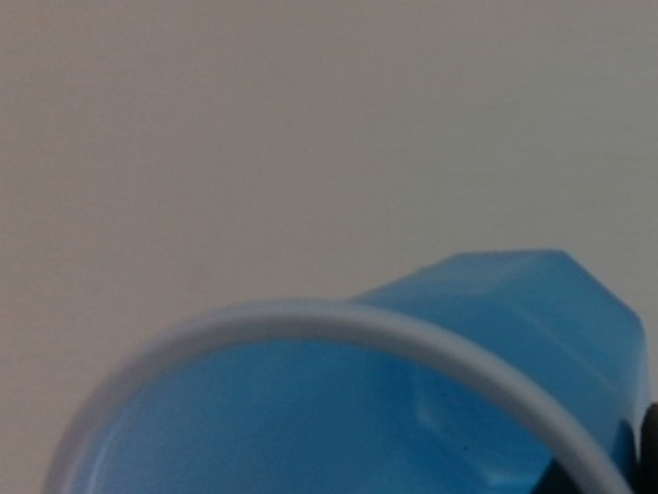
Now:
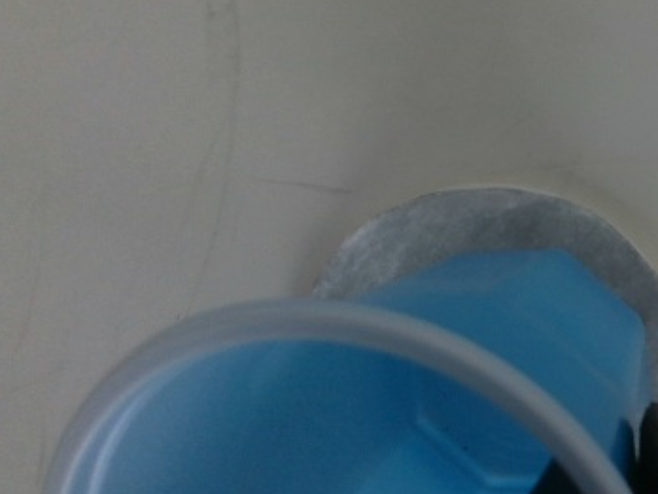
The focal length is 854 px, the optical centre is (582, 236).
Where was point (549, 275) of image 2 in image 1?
moved
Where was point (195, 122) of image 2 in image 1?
out of view
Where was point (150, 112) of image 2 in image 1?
out of view
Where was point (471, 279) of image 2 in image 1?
moved
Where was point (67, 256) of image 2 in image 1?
out of view
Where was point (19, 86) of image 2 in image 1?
out of view
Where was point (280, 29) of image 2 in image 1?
out of view
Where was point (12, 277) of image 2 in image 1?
out of view
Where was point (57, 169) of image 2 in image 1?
out of view
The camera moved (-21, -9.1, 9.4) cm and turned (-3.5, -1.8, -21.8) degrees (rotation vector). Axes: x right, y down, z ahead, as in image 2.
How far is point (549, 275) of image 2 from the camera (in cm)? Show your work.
Same point in image 1: it moved, so can't triangulate
Depth by eye ≈ 17.7 cm
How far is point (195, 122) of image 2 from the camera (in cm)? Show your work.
Same point in image 1: out of view, so can't triangulate
Depth by eye ≈ 19.2 cm
